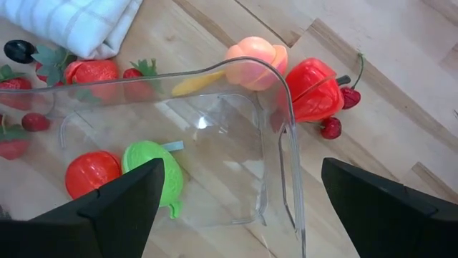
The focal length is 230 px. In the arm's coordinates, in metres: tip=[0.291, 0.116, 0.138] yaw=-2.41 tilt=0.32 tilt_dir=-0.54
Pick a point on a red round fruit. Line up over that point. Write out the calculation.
Red round fruit: pixel (94, 172)
Going straight down, the gripper lands at: (250, 136)
Offset right in the picture ≈ -0.147 m
Offset up in the picture ≈ -0.031 m
Picture right, in the arm's axes = (cos(yaw), sin(yaw)) = (cos(-2.41), sin(-2.41)) = (-0.744, -0.668)
Picture up, in the arm's axes = (-sin(yaw), cos(yaw)) = (0.668, -0.744)
Move = offset right · picture right + offset up · picture up = -0.147 · (-0.744, -0.668) + (-0.031) · (0.668, -0.744) = (0.089, 0.121) m
Goal = tip + move = (0.291, 0.116) + (0.089, 0.121) = (0.380, 0.237) m
Length of the move = √(0.089² + 0.121²) = 0.150 m
Lined up before moving (within 0.02 m)? 0.150 ≥ 0.02, so no
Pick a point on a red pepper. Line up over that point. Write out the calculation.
Red pepper: pixel (310, 90)
Going straight down, the gripper lands at: (250, 136)
Offset right in the picture ≈ 0.053 m
Offset up in the picture ≈ 0.047 m
Picture right, in the arm's axes = (cos(yaw), sin(yaw)) = (cos(-2.41), sin(-2.41)) = (-0.744, -0.668)
Picture up, in the arm's axes = (-sin(yaw), cos(yaw)) = (0.668, -0.744)
Move = offset right · picture right + offset up · picture up = 0.053 · (-0.744, -0.668) + 0.047 · (0.668, -0.744) = (-0.008, -0.070) m
Goal = tip + move = (0.291, 0.116) + (-0.008, -0.070) = (0.283, 0.046) m
Length of the move = √((-0.008)² + (-0.070)²) = 0.070 m
Lined up before moving (within 0.02 m)? 0.070 ≥ 0.02, so no
